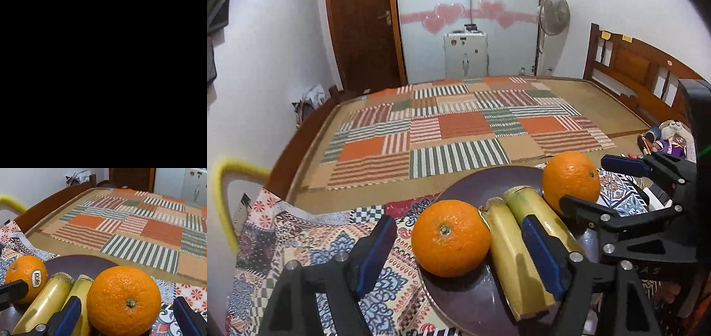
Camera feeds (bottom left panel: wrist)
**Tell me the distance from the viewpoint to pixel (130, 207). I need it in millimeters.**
836 millimeters.

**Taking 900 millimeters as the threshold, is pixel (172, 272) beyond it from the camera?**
No.

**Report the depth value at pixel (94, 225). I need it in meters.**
0.703 meters.

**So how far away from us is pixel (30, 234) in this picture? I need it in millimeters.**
711 millimeters.

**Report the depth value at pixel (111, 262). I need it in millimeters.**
202 millimeters.

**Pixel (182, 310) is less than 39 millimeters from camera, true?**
No.

